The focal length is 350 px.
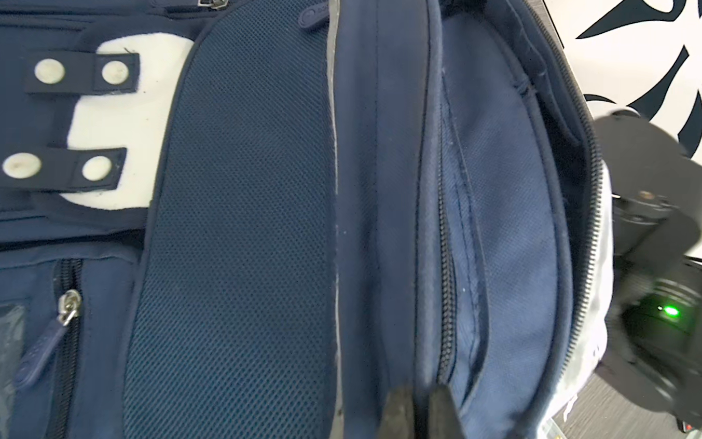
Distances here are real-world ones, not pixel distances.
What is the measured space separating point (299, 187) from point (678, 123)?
2.030 ft

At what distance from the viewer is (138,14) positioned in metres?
0.274

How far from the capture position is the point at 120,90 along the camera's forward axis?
0.255 metres

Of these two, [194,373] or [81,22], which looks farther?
[81,22]

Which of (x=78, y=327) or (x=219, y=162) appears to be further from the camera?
(x=78, y=327)

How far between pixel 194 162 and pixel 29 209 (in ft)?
0.419

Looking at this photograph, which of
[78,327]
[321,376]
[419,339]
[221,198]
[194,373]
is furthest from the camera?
[78,327]

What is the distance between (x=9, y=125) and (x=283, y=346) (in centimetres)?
23.7

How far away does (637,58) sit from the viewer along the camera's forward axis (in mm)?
479

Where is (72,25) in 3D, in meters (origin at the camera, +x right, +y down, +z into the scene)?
(-0.182, -0.122, 0.267)

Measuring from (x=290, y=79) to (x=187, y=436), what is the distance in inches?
5.49

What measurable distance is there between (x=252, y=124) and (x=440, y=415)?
0.141 m

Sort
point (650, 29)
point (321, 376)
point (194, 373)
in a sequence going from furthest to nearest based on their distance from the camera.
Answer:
point (650, 29), point (194, 373), point (321, 376)

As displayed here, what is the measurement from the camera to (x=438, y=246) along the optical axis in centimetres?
9.7

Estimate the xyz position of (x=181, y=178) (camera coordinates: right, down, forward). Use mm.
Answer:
(-79, -19, 184)

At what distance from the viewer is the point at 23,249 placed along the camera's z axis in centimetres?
23.7

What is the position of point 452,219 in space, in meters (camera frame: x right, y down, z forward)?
(0.033, 0.000, 0.107)

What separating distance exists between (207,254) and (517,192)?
0.417ft

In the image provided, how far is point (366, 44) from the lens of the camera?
13.3 cm

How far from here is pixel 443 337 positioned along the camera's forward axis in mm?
93

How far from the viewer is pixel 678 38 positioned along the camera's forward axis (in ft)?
1.392

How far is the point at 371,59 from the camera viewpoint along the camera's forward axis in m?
0.129

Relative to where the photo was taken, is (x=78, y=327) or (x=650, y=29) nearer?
(x=78, y=327)
